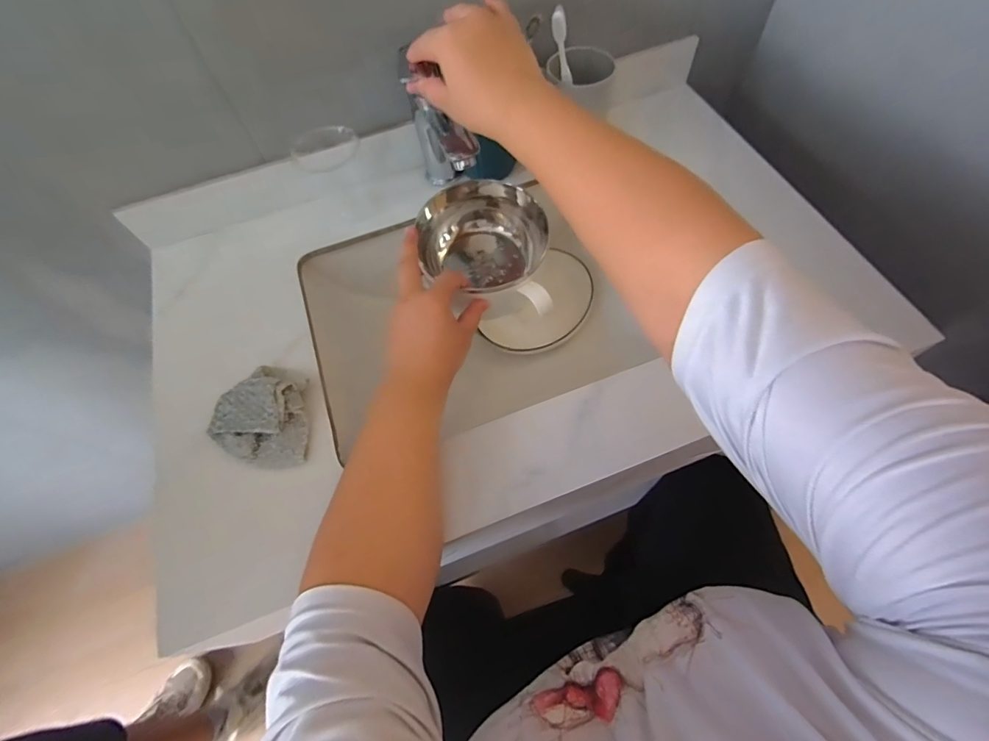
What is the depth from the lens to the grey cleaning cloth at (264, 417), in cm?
44.5
